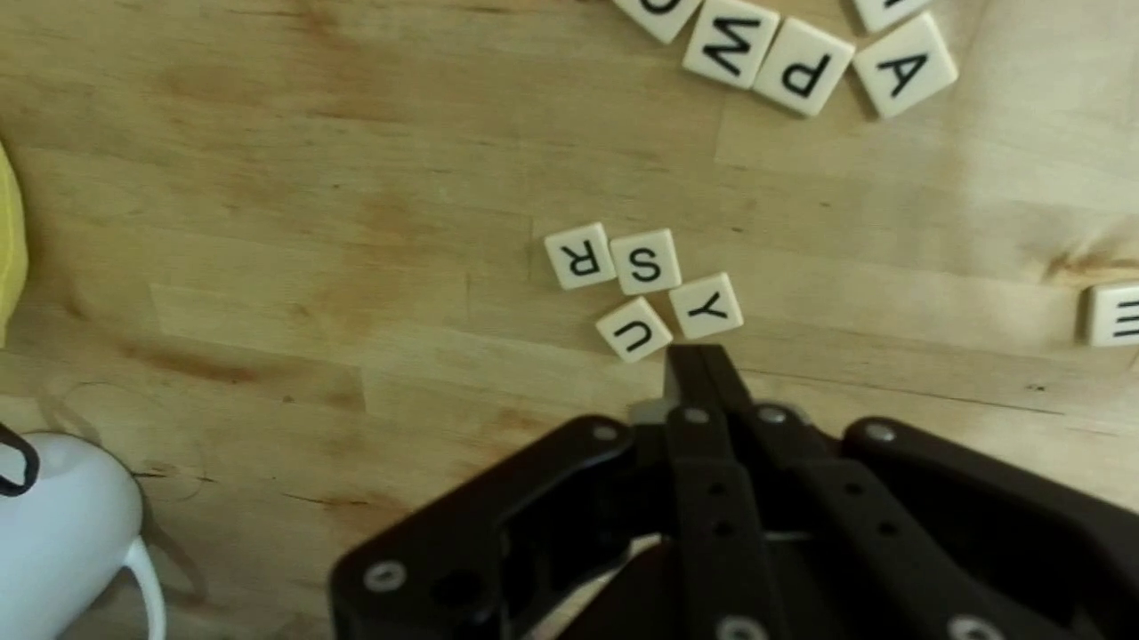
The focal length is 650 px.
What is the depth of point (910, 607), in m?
0.072
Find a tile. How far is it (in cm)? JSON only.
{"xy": [808, 59], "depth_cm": 16.2}
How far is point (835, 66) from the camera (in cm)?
16.2
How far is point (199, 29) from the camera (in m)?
0.191
